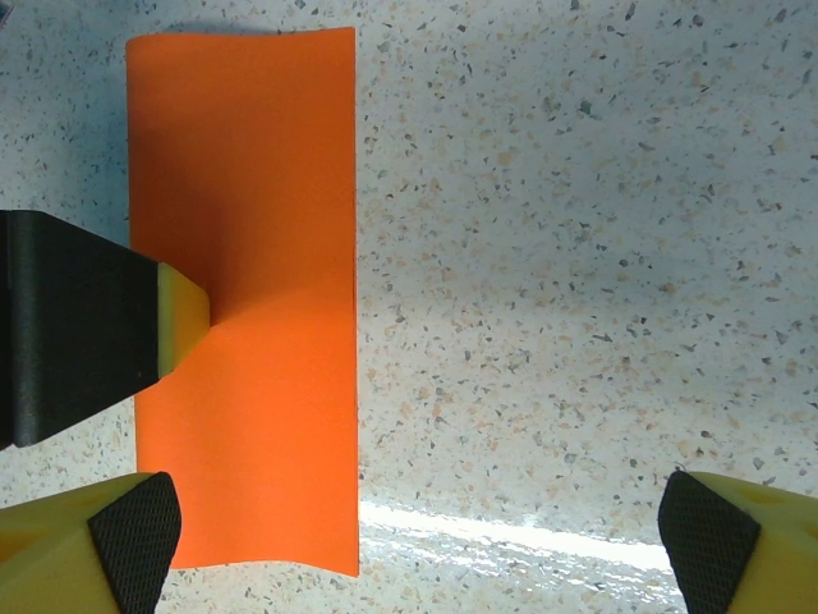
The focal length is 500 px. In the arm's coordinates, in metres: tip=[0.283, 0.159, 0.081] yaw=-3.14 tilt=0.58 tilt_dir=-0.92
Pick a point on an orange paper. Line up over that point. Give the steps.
Orange paper: at (243, 120)
Spot straight below the gripper: (500, 417)
Gap right in the picture ≈ -0.099 m
Gap up in the picture ≈ 0.108 m
Picture right, in the arm's axes = (cos(yaw), sin(yaw)) = (cos(-3.14), sin(-3.14)) = (-1.000, -0.002)
Picture up, in the arm's axes = (-sin(yaw), cos(yaw)) = (0.002, -1.000)
Move = gap right × picture right + gap up × picture up = -0.099 × (-1.000, -0.002) + 0.108 × (0.002, -1.000) = (0.099, -0.108) m
Target = tip + move = (0.283, 0.159) + (0.099, -0.108) = (0.382, 0.051) m
Length of the move = √(0.099² + (-0.108)²) = 0.147 m
Lined up before the move (within 0.02 m)? 0.147 ≥ 0.02, so no
